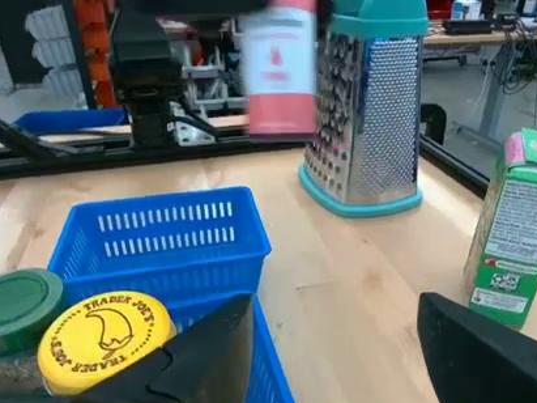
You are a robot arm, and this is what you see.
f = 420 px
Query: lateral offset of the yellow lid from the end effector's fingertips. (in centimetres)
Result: 8.1 to the left
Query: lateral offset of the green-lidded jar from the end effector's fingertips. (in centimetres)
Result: 13.0 to the left
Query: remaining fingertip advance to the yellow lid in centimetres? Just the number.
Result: 4.6
